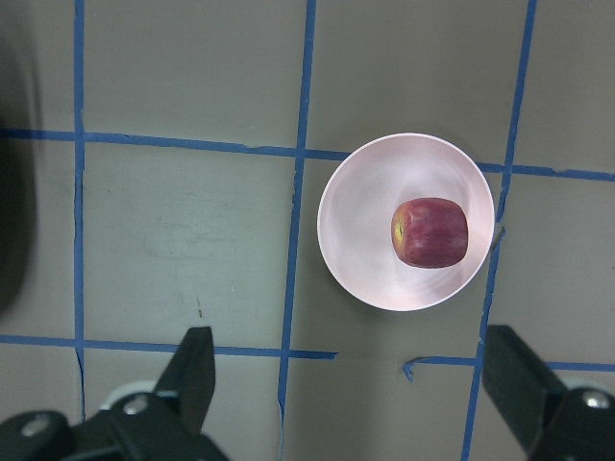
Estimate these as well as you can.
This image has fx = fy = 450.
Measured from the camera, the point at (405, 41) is 48 centimetres away.
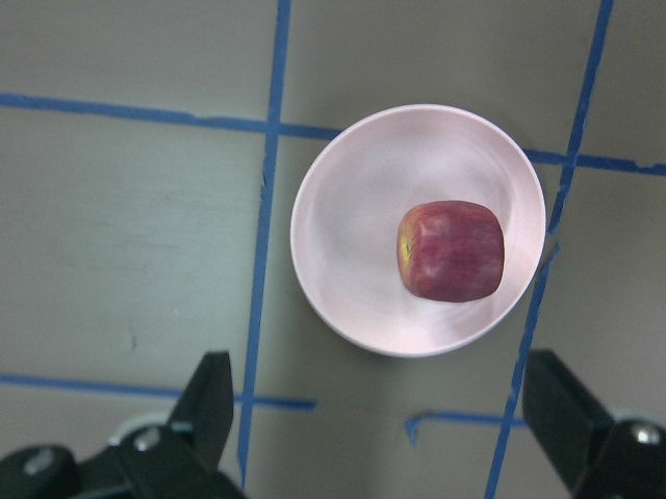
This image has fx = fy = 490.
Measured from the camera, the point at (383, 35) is 36 centimetres away.
